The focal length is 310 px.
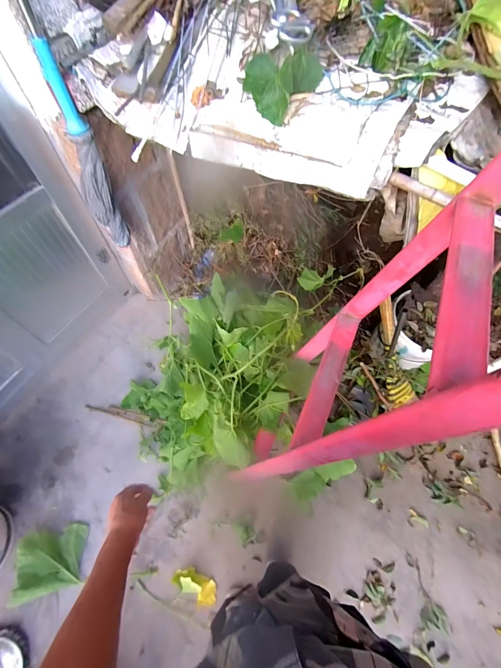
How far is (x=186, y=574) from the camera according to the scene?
1.174 meters

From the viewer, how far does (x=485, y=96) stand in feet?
2.441

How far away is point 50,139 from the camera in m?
0.969

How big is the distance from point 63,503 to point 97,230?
1.126 m

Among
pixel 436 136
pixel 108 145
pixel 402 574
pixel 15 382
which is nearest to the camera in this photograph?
pixel 436 136

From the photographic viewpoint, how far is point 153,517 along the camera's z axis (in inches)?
48.99

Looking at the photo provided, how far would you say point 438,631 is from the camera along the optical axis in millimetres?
1086

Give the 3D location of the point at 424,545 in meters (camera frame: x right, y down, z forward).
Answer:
(0.684, 0.833, 1.220)

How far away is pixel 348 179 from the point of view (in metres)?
0.745

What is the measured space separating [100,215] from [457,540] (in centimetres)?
182.0

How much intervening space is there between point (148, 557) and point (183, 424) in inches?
21.27

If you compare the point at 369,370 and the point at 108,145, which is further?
the point at 369,370

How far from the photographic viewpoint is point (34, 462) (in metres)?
1.324

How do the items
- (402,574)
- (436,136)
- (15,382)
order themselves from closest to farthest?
(436,136)
(402,574)
(15,382)

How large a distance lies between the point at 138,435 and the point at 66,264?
0.773 m

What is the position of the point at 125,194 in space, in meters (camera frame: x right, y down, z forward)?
(-0.471, -0.526, 1.170)

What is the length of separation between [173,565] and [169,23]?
1.761m

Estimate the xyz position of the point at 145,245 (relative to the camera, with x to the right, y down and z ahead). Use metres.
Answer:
(-0.470, -0.395, 1.391)

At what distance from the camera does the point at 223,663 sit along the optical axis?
283mm

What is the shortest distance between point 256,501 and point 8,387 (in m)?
1.140

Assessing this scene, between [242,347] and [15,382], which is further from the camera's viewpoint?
[15,382]

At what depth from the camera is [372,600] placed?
1.123 meters

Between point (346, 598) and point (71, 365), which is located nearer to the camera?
point (346, 598)
